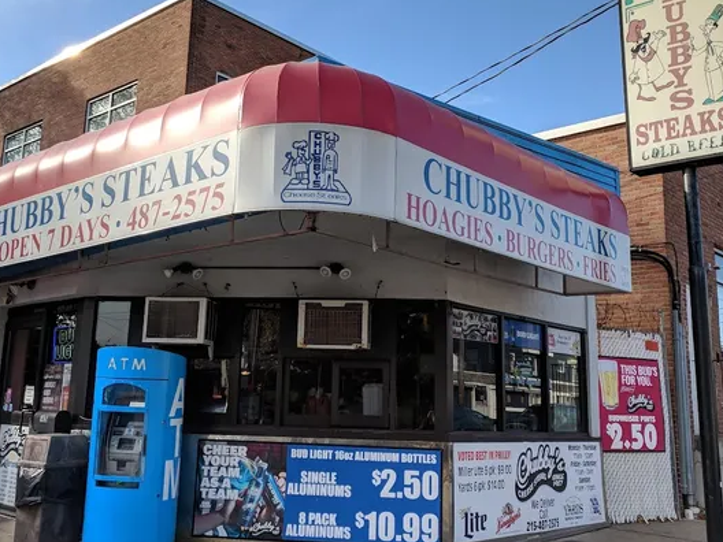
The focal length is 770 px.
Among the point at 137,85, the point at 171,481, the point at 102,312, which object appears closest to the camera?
the point at 171,481

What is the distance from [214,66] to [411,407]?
625 centimetres

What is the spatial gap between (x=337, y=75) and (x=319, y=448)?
3913 mm

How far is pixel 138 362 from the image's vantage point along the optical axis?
747cm

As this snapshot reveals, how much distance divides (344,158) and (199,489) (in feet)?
13.7

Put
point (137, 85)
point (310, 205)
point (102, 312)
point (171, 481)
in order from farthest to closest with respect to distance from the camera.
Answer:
1. point (137, 85)
2. point (102, 312)
3. point (171, 481)
4. point (310, 205)

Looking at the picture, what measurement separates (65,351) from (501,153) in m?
5.95

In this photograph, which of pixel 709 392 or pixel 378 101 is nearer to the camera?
pixel 378 101

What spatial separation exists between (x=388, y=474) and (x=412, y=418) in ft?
2.18

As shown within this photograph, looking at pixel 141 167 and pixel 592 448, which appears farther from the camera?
pixel 592 448

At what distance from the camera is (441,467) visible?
793 centimetres

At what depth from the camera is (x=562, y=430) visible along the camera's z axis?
998 centimetres

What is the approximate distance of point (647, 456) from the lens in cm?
1080

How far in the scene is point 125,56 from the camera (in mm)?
12246

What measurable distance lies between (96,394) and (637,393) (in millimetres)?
7279

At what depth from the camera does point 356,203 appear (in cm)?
570

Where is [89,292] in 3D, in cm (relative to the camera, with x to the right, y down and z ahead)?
(-323, 25, 906)

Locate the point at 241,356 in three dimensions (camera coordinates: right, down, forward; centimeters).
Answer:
(-132, 93, 848)

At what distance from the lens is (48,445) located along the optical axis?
7.67 metres

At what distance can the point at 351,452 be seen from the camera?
796 cm

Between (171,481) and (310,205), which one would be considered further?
(171,481)

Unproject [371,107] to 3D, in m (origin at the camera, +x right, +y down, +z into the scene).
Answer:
(0.08, -1.27, 5.92)

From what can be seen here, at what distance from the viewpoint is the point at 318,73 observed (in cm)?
597
